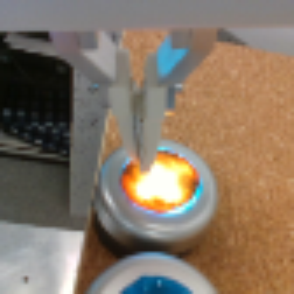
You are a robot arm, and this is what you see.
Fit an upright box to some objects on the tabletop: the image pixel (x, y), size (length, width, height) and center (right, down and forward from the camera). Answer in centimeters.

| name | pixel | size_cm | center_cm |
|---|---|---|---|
| round silver metal container | [124, 218] | [6.7, 6.1, 3.7] | [0.4, 3.4, 21.2] |

